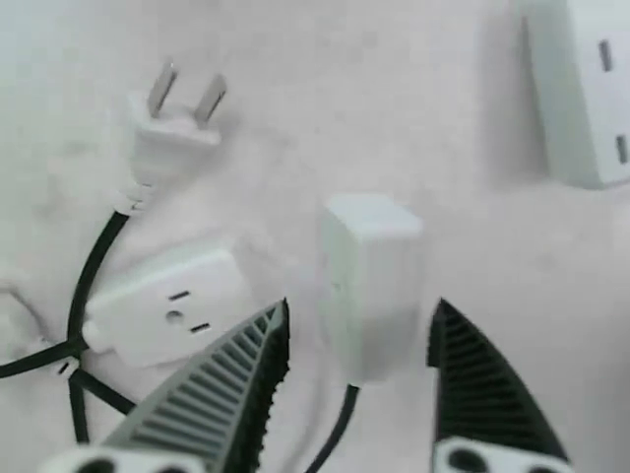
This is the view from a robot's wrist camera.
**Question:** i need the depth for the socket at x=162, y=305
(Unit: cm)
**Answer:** 14.1 cm.

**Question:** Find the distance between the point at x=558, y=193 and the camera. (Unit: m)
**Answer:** 0.127 m.

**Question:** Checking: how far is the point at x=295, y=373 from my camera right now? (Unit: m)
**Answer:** 0.155 m.

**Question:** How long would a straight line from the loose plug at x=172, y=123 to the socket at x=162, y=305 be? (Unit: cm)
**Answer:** 5.7 cm.

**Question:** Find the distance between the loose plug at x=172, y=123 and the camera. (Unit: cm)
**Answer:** 11.9 cm.

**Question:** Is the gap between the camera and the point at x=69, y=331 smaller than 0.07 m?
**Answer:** No.

